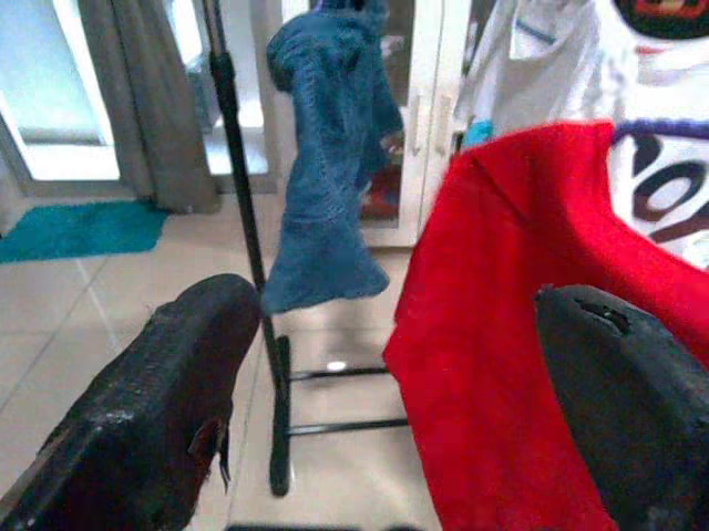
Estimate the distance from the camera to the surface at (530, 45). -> 557 millimeters
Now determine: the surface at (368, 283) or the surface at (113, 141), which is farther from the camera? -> The surface at (113, 141)
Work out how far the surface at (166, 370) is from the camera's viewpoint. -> 64 millimeters
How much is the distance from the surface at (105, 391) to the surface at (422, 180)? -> 1250 millimeters
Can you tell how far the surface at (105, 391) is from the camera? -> 60 millimeters
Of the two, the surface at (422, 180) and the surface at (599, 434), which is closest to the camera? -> The surface at (599, 434)
